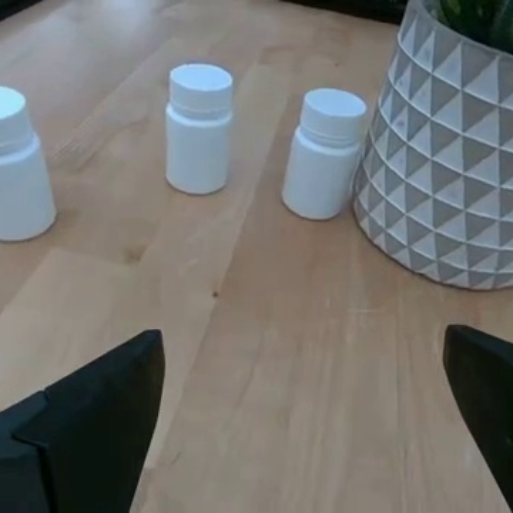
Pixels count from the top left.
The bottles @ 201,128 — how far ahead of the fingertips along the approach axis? 17.3 cm.
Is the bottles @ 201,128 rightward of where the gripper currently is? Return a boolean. False
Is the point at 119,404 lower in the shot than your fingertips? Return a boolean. True.
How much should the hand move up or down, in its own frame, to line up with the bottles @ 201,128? Up by 3.7 cm.
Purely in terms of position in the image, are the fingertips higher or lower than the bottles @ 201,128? Lower.
